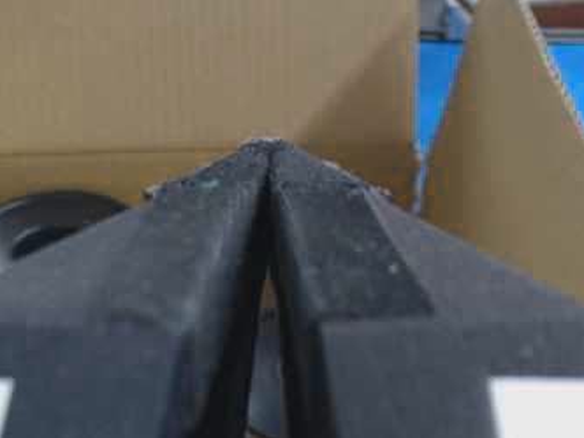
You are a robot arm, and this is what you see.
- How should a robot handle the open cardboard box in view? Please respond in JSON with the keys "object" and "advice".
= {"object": "open cardboard box", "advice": "Grip a wall gently and avoid squeezing hard, as cardboard can bend or crush."}
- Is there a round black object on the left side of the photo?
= Yes, there is.
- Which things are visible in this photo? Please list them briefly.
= Black gripper fingers, a cardboard box, a round black object and a blue surface.
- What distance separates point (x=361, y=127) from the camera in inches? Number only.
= 18.4
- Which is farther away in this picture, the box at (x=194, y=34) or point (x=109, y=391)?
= box at (x=194, y=34)
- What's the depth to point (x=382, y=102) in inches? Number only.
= 18.2
